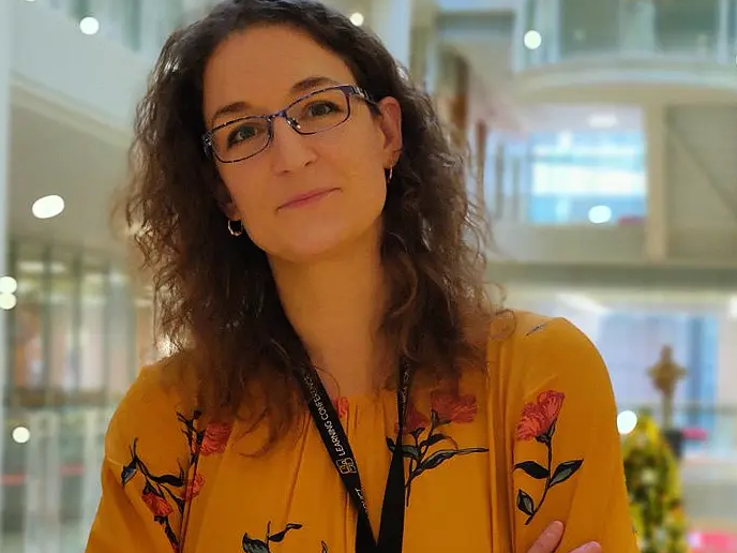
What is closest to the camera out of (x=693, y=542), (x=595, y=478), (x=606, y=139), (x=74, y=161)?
(x=595, y=478)

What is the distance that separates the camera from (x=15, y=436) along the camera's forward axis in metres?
5.95

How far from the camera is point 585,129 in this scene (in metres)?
14.7

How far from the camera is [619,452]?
1.63 metres

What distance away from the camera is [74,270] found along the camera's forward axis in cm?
745

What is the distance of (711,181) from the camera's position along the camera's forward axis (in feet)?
46.3

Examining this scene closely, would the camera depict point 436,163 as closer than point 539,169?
Yes

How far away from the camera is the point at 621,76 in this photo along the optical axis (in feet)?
37.0

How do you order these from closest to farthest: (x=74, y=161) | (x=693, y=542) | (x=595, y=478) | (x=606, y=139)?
(x=595, y=478) < (x=74, y=161) < (x=606, y=139) < (x=693, y=542)

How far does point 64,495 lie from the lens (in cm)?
634

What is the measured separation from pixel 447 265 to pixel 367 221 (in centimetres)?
18

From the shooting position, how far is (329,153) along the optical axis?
158 cm

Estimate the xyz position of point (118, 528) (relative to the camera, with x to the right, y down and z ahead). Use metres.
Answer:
(-0.34, 0.34, 1.65)

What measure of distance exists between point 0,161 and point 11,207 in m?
0.47

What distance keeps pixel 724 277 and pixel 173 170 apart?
15248 mm

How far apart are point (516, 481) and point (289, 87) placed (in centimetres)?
59

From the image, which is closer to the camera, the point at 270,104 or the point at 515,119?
the point at 270,104

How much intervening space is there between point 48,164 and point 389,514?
4478 mm

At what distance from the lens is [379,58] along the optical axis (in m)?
1.72

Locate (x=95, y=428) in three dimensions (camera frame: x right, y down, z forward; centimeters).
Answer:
(-145, 81, 656)

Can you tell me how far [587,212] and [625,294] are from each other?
170 cm

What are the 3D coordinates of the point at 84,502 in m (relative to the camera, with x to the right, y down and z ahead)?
(-1.38, 1.10, 5.98)
